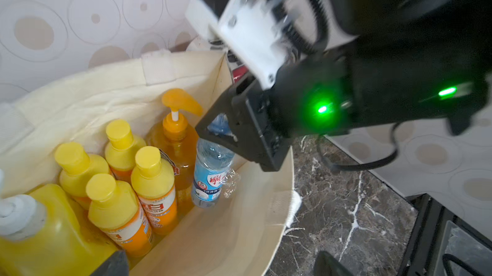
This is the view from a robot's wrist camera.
Should you shift left or right to be lined up with the dish soap near x=48, y=246? Format: JSON
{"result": "left"}
Relative to my gripper, is the white pump near x=17, y=215 on the left or the right? Format: JSON
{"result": "left"}
What's the distance from my viewpoint to the dish soap near x=48, y=246? Use m. Format: JSON
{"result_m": 0.199}
